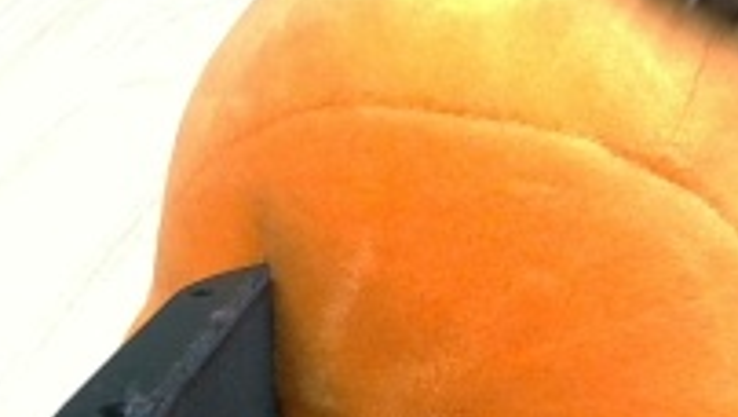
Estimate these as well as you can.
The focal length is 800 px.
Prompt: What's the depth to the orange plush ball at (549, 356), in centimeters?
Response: 8.0 centimeters or so.

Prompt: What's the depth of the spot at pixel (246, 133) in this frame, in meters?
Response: Looks like 0.096 meters.

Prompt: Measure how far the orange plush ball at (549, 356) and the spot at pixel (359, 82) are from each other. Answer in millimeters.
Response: I'd say 36 millimeters.

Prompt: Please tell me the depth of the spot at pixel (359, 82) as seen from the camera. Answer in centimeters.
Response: It's roughly 8.7 centimeters from the lens.

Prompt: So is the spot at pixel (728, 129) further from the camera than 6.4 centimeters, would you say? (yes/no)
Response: Yes

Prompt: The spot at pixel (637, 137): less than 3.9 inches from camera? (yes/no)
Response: Yes

